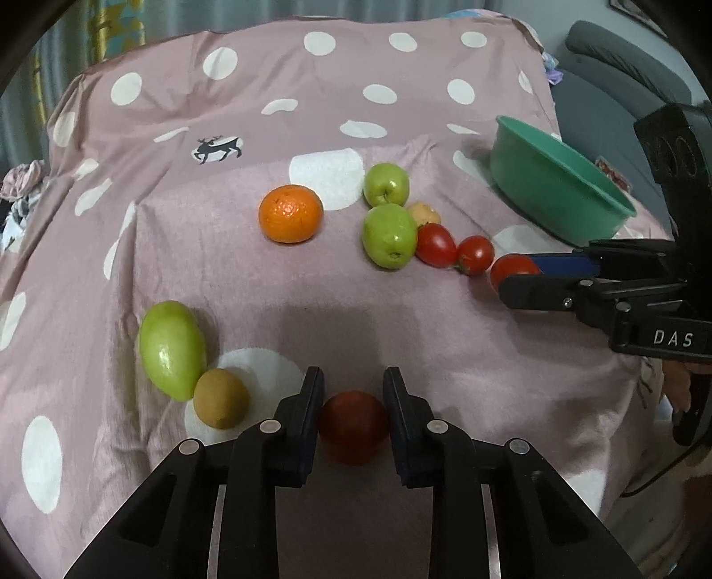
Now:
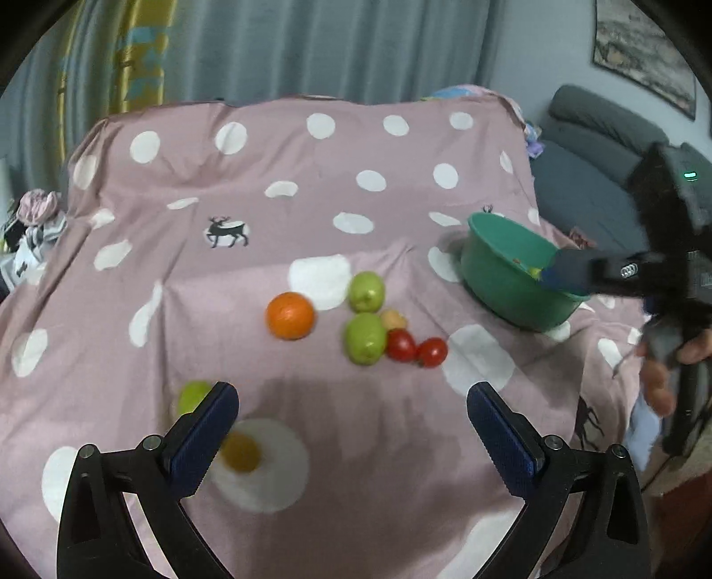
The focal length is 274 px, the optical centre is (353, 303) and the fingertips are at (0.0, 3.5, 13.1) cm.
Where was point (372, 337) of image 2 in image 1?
[400, 229]
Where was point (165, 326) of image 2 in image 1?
[135, 247]
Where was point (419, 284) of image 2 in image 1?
[449, 181]
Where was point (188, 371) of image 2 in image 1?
[160, 295]
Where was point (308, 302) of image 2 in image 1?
[313, 196]
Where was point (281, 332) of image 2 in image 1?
[279, 234]
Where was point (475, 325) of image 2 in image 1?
[521, 226]
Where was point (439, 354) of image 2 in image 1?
[485, 256]
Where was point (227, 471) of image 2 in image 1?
[207, 426]
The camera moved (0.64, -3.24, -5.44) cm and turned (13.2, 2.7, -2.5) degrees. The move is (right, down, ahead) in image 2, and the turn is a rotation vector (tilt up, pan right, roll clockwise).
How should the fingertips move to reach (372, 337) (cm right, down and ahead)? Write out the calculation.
In image 1: (400, 229)
Lens distortion: small
Corrected for the turn = (400, 229) rotated by (-13.2, -2.7, 2.5) degrees = (387, 296)
Shift in y = 296 - 337 = -41 px
Pixels from centre = 296 - 303 = -7 px
Depth = (focal length * move down - pixels from centre * move ahead) / shift = (274 * (-3.24) - (-7) * (-5.44)) / (-41) = (-887.76 - 38.08) / (-41) = -925.84 / (-41) = 22.6 cm
Right of the camera = (x - centre x) * depth / focal length = (372 - 353) * 22.6 / 274 = 1.6 cm
Down from the camera = (y - centre y) * depth / focal length = (337 - 303) * 22.6 / 274 = 2.8 cm
From the fingertips = (right, down, depth) - fingertips = (1.6, 2.8, 22.6) - (0.0, 3.5, 13.1) = (1.6, -0.7, 9.5) cm
If I closed now, would that point be between the fingertips? no
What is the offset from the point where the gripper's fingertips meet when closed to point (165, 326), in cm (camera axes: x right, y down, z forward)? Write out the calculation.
In image 1: (135, 247)
Lens distortion: too large to triangulate
Depth by eye ~ 19.5 cm
Right of the camera ~ -16.1 cm
Down from the camera ~ 1.9 cm
From the fingertips = (right, down, depth) - fingertips = (-16.1, 1.9, 19.5) - (0.0, 3.5, 13.1) = (-16.1, -1.6, 6.4) cm
If I closed now, would that point be between the fingertips? no
